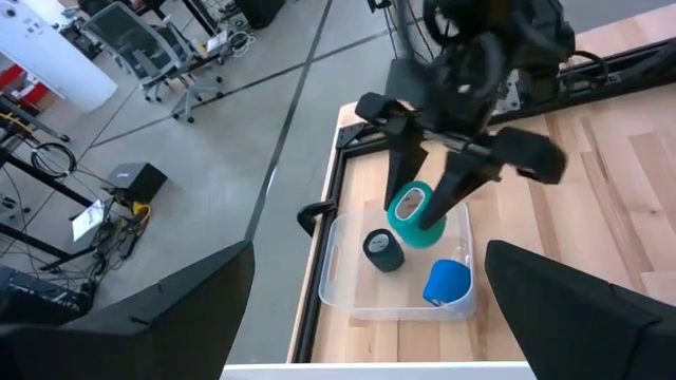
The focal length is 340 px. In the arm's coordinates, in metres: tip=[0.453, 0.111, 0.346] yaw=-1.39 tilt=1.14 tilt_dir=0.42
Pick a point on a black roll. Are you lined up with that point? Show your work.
Black roll: at (382, 250)
Going straight down, the gripper lands at: (467, 363)
Offset right in the image ≈ -0.102 m
Offset up in the image ≈ 0.194 m
Image right, in the arm's axes = (cos(yaw), sin(yaw)) = (cos(-1.39), sin(-1.39)) = (0.180, -0.984)
Image up, in the arm's axes = (-sin(yaw), cos(yaw)) = (0.984, 0.180)
Move = offset right × image right + offset up × image up = -0.102 × (0.180, -0.984) + 0.194 × (0.984, 0.180) = (0.173, 0.135) m
New position = tip + move = (0.453, 0.111) + (0.173, 0.135) = (0.626, 0.246) m
Distance to move = √(0.173² + 0.135²) = 0.219 m
Lined up (within 0.02 m)? 0.219 ≥ 0.02, so no
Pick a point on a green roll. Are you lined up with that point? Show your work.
Green roll: at (412, 212)
Going straight down, the gripper lands at: (467, 363)
Offset right in the image ≈ -0.021 m
Offset up in the image ≈ 0.132 m
Image right, in the arm's axes = (cos(yaw), sin(yaw)) = (cos(-1.39), sin(-1.39)) = (0.180, -0.984)
Image up, in the arm's axes = (-sin(yaw), cos(yaw)) = (0.984, 0.180)
Move = offset right × image right + offset up × image up = -0.021 × (0.180, -0.984) + 0.132 × (0.984, 0.180) = (0.126, 0.044) m
New position = tip + move = (0.453, 0.111) + (0.126, 0.044) = (0.579, 0.155) m
Distance to move = √(0.126² + 0.044²) = 0.133 m
Lined up (within 0.02 m)? 0.133 ≥ 0.02, so no
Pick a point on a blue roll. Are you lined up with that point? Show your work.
Blue roll: at (446, 284)
Going straight down, the gripper lands at: (467, 363)
Offset right in the image ≈ -0.031 m
Offset up in the image ≈ 0.136 m
Image right, in the arm's axes = (cos(yaw), sin(yaw)) = (cos(-1.39), sin(-1.39)) = (0.180, -0.984)
Image up, in the arm's axes = (-sin(yaw), cos(yaw)) = (0.984, 0.180)
Move = offset right × image right + offset up × image up = -0.031 × (0.180, -0.984) + 0.136 × (0.984, 0.180) = (0.128, 0.055) m
New position = tip + move = (0.453, 0.111) + (0.128, 0.055) = (0.581, 0.166) m
Distance to move = √(0.128² + 0.055²) = 0.139 m
Lined up (within 0.02 m)? 0.139 ≥ 0.02, so no
